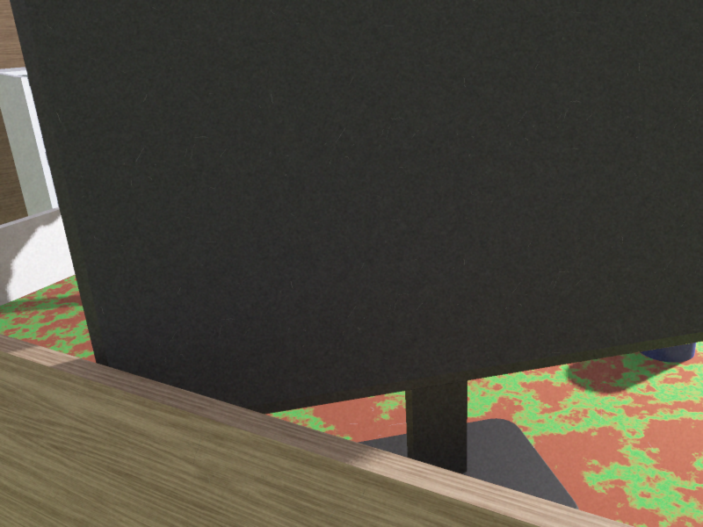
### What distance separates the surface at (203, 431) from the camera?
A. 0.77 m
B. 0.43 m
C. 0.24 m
B.

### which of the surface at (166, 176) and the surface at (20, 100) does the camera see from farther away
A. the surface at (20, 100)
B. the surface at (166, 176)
A.

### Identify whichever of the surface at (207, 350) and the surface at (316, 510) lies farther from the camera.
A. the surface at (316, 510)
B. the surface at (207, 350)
B.

